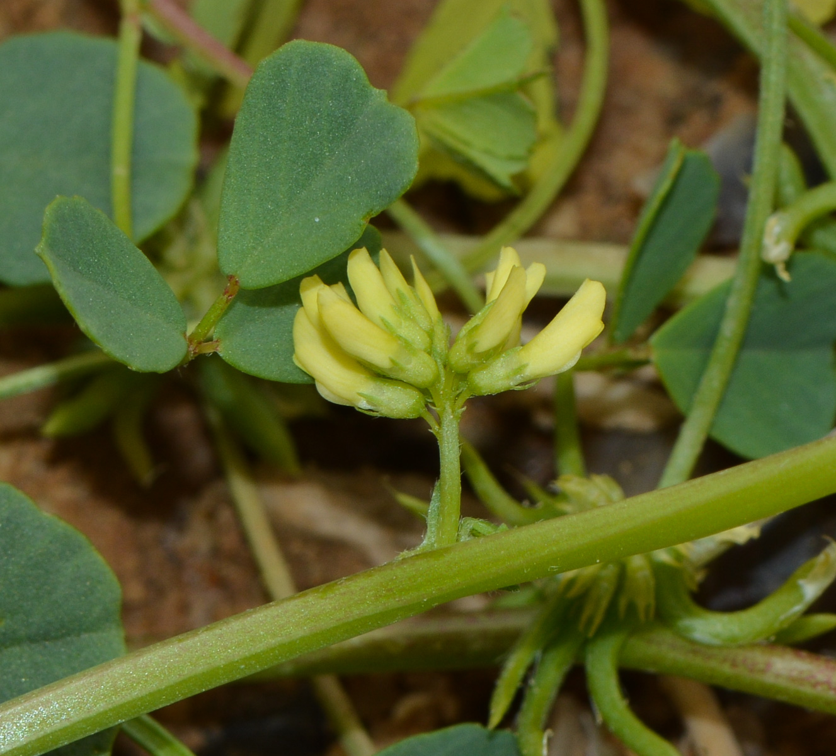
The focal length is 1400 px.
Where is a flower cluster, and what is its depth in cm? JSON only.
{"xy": [419, 344], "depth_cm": 5.8}
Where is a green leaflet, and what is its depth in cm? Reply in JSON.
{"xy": [309, 164], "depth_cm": 6.0}
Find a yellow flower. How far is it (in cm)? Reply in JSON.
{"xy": [547, 345], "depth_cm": 5.8}
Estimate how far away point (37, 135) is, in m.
0.075
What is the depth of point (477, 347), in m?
0.057
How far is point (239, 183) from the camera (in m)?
0.060
